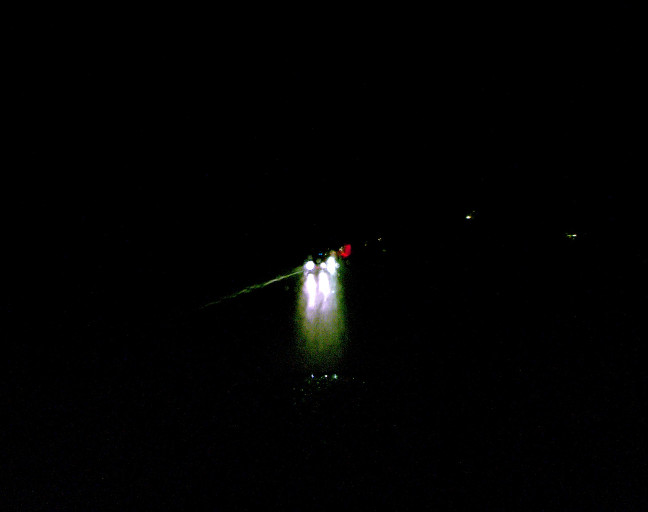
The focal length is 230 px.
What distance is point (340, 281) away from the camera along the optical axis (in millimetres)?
14900

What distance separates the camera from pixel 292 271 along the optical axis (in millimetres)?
26710

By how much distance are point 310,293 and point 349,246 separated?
69871 millimetres

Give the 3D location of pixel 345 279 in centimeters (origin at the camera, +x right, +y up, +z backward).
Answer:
(143, -148, -1636)

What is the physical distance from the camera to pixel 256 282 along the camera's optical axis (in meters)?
16.6

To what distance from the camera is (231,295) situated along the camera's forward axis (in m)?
10.8

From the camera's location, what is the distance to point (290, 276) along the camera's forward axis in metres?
20.6

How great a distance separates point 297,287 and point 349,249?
6765 centimetres

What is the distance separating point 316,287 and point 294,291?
4.56 ft

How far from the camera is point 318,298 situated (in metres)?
9.42

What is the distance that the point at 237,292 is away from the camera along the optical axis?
1158 centimetres

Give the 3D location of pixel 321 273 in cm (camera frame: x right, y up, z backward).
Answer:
(-41, -152, -2281)

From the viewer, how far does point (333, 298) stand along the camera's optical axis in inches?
359

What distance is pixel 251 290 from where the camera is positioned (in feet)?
39.7

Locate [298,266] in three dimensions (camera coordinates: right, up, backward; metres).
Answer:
(-4.16, -1.18, -34.89)
